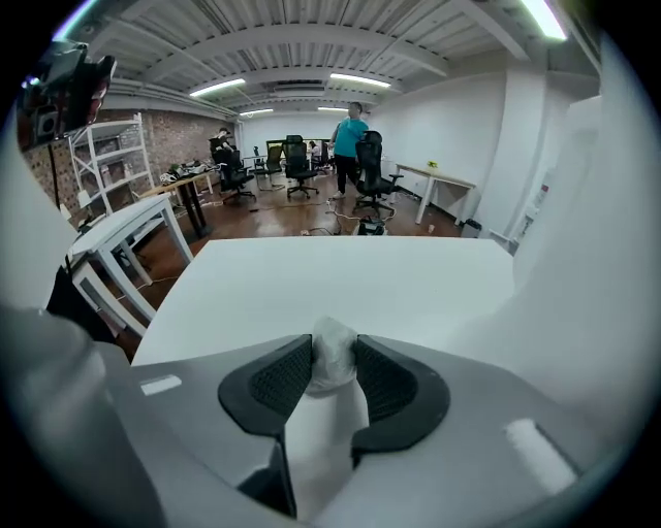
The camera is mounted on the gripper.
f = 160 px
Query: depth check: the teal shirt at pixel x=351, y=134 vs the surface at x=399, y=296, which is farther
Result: the teal shirt at pixel x=351, y=134
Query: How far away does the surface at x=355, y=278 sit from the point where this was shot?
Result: 17.6 cm
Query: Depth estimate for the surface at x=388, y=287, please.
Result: 16.6 cm
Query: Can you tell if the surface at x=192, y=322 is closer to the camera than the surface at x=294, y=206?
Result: yes
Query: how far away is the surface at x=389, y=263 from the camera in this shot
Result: 19.8 cm
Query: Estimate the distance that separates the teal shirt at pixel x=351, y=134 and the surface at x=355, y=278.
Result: 289.8 cm
